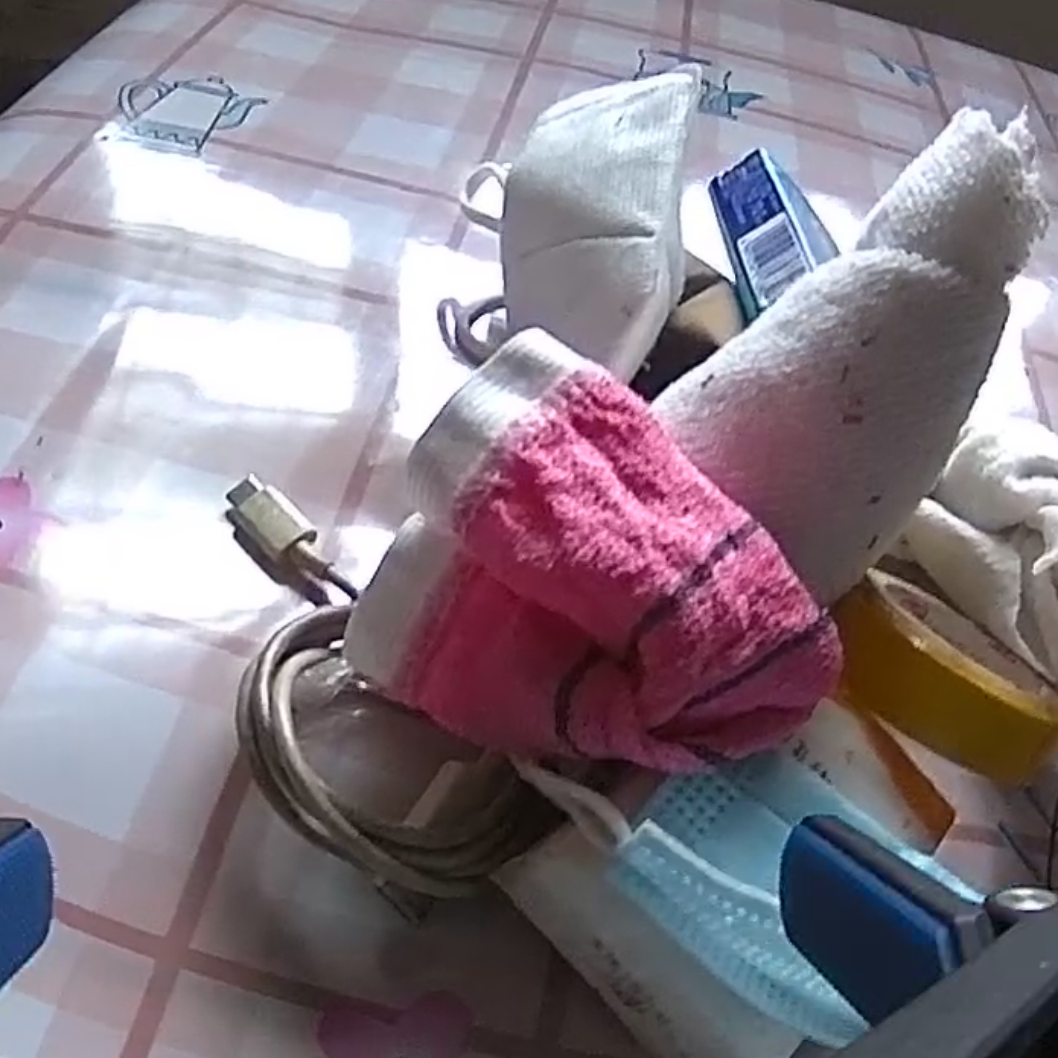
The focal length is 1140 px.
(1) If the gripper fingers can only open to 6 inches, is the pink cloth seen at 615,612 too wide to fit between them?
Solution: no
(2) Keeping the blue face mask where it is, which way must the white rag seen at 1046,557 be moved to reach it, right or left?
Solution: left
(3) Does the white rag need to move down or up in the image so that it reaches the blue face mask?
Solution: down
(4) Please say whether the white rag appears left or right of the pink cloth seen at 615,612 in the photo.
Solution: right
(5) If the robot picked up the pink cloth seen at 615,612, which way would it have to carry it in the image to reach the blue face mask, down or up?
Solution: down
